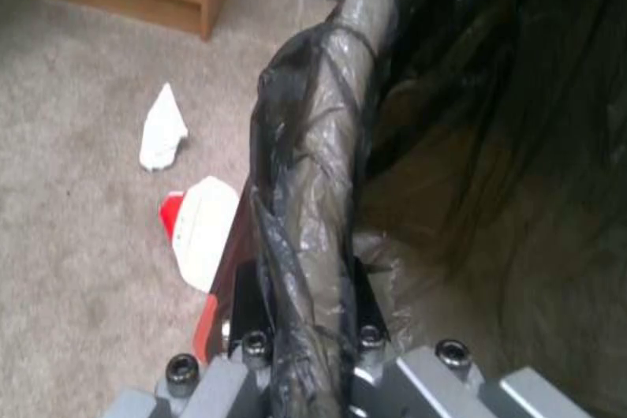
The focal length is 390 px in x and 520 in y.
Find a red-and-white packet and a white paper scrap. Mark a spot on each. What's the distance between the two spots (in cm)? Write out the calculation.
Red-and-white packet: pixel (199, 225), depth: about 49.6 cm
White paper scrap: pixel (163, 129), depth: about 61.8 cm
Gap across the image: about 14.0 cm
Depth gap = 61.8 - 49.6 = 12.2 cm
Straight-line distance = sqrt(gap across the image^2 + depth gap^2) = sqrt(14.0^2 + 12.2^2) = 18.6 cm
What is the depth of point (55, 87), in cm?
67.8
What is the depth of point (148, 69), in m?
0.746
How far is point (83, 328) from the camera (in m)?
0.450
